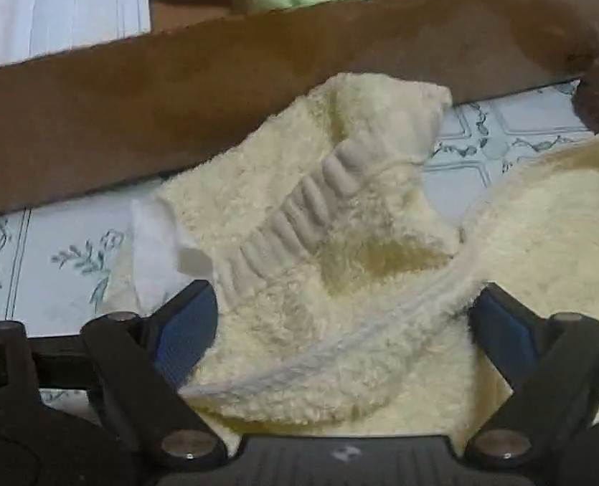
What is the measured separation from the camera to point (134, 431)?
69mm

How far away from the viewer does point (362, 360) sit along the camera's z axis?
0.411 ft

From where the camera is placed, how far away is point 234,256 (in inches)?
6.05

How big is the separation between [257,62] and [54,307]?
4.21 inches

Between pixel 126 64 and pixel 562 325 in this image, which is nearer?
pixel 562 325

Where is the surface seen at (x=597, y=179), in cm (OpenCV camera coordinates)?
(10.6, -2.0, 16.9)

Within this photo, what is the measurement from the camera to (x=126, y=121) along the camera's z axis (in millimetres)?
169

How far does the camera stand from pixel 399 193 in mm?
136

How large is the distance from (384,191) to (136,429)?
0.09 metres

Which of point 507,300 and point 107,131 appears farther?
point 107,131

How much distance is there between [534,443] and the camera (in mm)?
62

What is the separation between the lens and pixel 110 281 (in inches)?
6.29

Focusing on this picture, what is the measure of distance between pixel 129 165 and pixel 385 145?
9.7 centimetres

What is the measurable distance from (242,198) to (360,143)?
0.144ft

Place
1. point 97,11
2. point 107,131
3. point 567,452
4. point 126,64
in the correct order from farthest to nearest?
point 97,11
point 107,131
point 126,64
point 567,452

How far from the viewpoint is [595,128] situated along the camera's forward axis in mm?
219

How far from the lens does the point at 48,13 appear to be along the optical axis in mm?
202

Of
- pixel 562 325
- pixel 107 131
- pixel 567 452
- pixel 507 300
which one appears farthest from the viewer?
pixel 107 131

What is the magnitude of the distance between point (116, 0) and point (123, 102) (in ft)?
0.28

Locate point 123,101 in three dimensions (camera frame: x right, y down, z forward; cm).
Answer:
(-5.7, -4.4, 16.1)

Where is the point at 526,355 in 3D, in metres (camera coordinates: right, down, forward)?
(0.047, 0.025, 0.105)

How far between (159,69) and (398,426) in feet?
0.41

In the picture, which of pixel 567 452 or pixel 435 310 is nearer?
pixel 567 452
